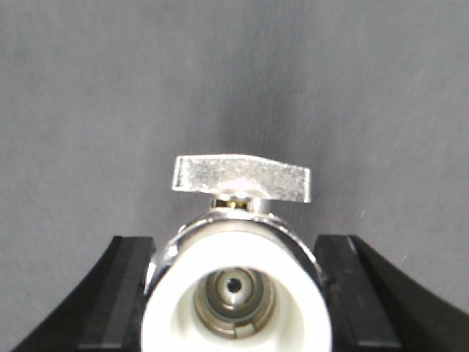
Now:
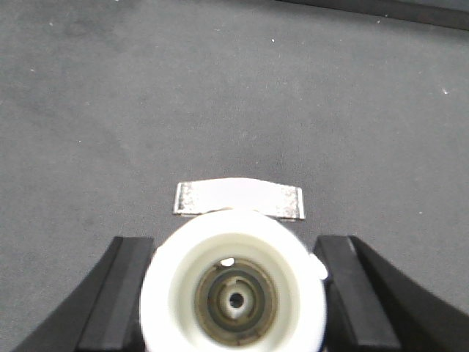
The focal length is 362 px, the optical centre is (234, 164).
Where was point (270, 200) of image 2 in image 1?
moved
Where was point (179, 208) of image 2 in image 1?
moved
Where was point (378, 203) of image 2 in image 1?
[461, 26]
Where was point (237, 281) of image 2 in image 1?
moved
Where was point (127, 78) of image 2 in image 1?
out of view
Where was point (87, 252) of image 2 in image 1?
[30, 105]
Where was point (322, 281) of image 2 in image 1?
moved
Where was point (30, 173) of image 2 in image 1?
out of view
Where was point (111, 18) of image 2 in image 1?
out of view
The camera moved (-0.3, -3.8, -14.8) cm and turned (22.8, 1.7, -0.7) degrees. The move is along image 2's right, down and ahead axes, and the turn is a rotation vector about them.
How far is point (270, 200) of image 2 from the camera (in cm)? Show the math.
In image 1: it moved, so can't triangulate
Depth: about 13.6 cm
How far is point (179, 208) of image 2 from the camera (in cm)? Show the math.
In image 1: it moved, so can't triangulate
Depth: about 13.3 cm
